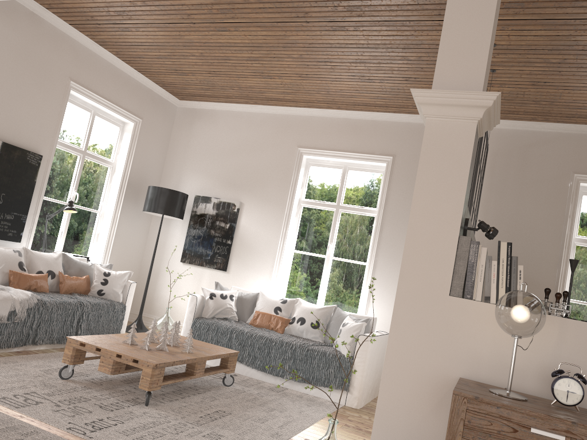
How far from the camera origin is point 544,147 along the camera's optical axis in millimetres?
5323

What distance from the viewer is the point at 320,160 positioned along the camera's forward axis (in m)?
6.42

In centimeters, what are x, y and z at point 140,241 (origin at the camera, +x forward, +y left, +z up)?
(683, 205, -29)

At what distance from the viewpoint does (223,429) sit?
3.19m

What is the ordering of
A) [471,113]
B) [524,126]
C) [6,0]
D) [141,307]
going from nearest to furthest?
1. [471,113]
2. [6,0]
3. [524,126]
4. [141,307]

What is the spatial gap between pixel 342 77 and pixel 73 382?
12.0 ft

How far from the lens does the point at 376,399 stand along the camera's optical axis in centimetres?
501

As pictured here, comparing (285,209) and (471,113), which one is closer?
(471,113)

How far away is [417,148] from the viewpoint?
19.1 feet

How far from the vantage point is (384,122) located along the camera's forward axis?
6004 millimetres

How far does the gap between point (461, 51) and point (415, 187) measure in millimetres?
683

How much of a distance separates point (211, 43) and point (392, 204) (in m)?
2.62

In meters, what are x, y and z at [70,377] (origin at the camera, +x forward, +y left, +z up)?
(3.65, 1.60, -1.13)

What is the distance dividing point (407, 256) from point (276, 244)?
156 inches

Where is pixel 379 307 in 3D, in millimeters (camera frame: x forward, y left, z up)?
(5653, -959, -972)

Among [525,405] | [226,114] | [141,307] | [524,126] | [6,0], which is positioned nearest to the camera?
[525,405]

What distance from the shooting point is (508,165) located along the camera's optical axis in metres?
5.42

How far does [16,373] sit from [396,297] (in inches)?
108

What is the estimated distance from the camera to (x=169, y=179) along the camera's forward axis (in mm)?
6984

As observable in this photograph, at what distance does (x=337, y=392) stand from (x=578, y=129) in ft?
11.8

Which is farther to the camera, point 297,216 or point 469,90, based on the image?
point 297,216

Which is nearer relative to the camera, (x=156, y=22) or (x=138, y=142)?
(x=156, y=22)

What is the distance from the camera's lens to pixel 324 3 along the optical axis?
3861 mm
